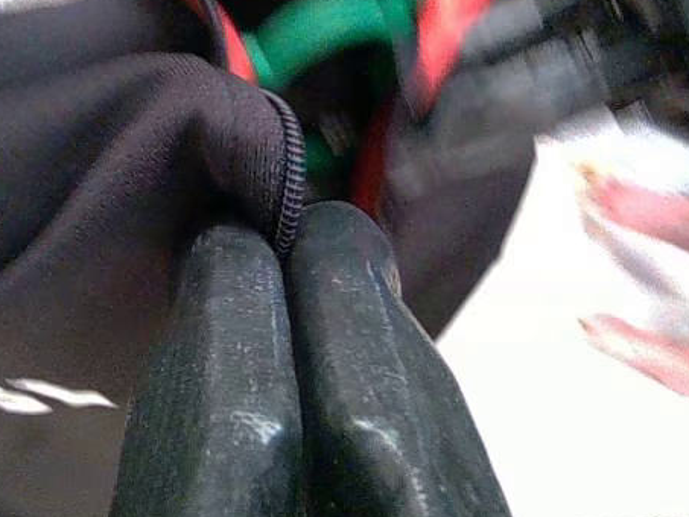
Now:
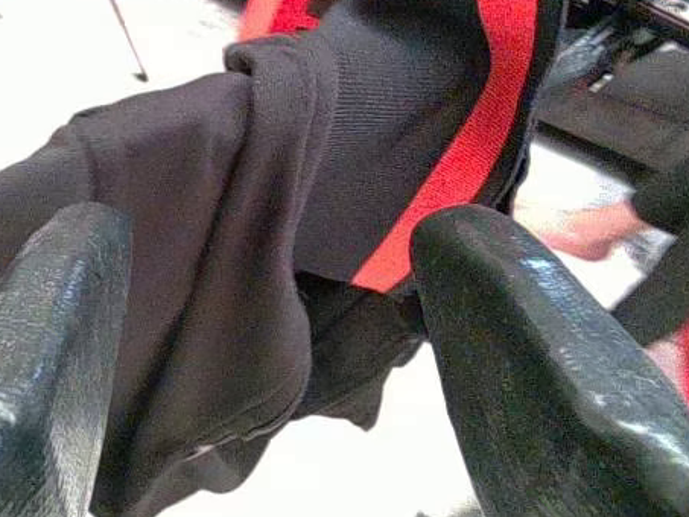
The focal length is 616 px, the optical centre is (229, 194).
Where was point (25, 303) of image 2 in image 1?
on the gripper
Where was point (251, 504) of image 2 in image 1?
hidden
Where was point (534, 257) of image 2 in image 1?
on the gripper
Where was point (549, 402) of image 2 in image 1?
on the gripper
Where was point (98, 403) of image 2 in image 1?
on the gripper
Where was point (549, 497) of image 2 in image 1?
on the gripper
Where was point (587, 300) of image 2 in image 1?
on the gripper
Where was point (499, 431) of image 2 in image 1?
on the gripper
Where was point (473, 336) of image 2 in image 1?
on the gripper
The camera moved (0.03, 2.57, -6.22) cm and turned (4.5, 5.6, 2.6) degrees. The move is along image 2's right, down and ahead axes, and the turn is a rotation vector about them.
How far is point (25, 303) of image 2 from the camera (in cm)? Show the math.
In image 1: it moves with the camera, so can't triangulate
Estimated depth: about 6.5 cm
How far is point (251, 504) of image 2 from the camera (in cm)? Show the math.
In image 1: hidden, so can't triangulate
Estimated depth: about 82.7 cm
